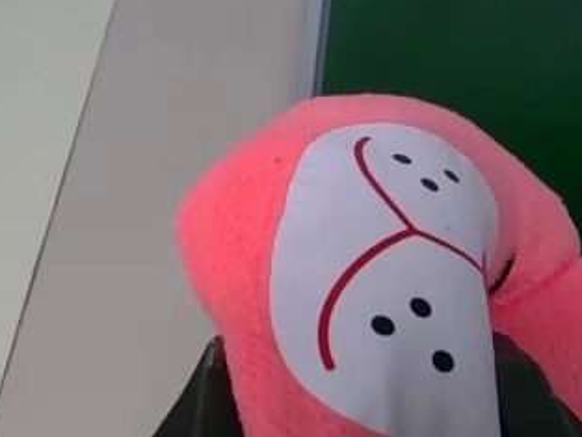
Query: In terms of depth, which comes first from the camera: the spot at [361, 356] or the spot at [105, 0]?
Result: the spot at [361, 356]
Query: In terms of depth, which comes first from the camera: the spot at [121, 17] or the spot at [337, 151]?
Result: the spot at [337, 151]
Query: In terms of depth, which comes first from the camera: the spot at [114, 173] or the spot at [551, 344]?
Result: the spot at [551, 344]
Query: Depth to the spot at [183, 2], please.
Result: 37.4 centimeters
